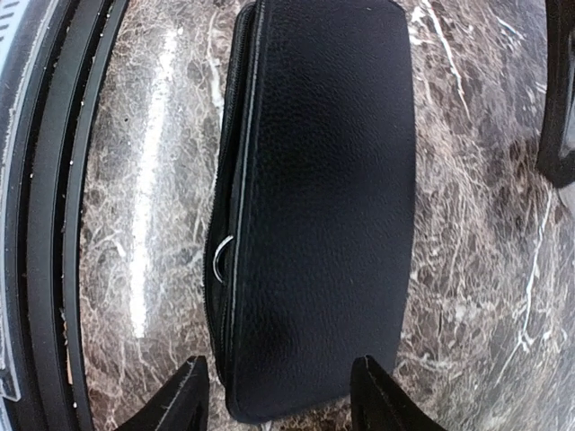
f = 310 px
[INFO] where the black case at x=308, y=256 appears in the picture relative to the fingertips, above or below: above
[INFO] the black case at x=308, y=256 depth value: 14 cm
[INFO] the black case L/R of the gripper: right
